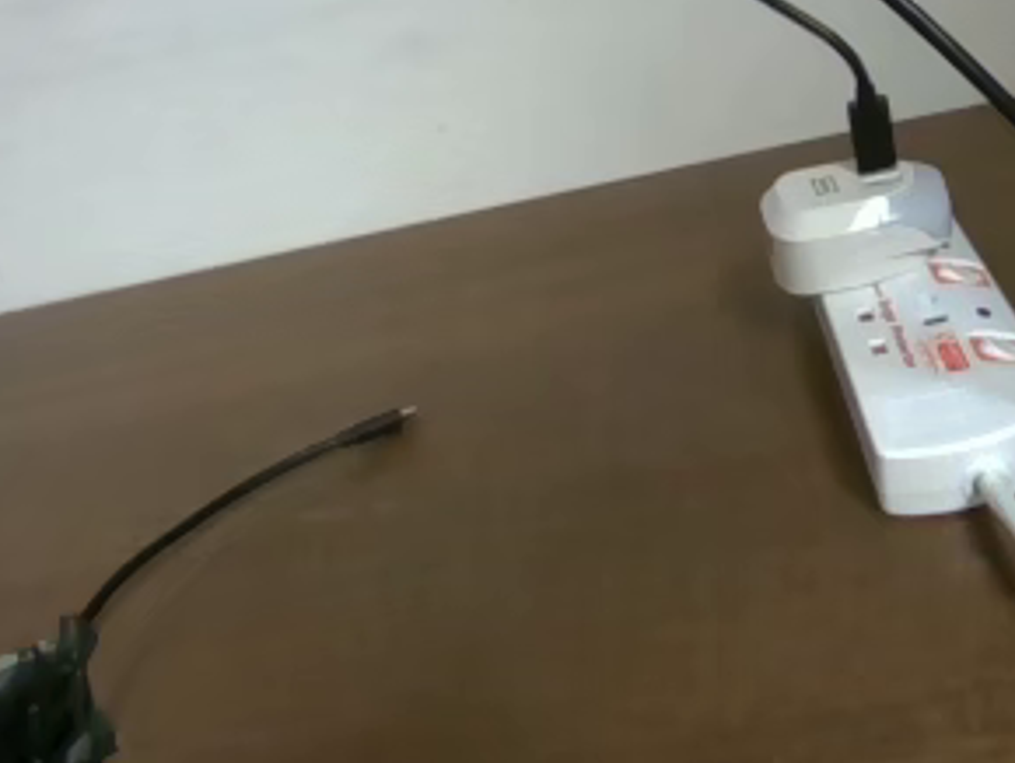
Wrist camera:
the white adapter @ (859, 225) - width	1.8in
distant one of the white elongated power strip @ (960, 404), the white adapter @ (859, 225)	The white adapter
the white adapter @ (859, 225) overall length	2.6in
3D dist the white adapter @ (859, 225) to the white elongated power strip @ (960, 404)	3.5in
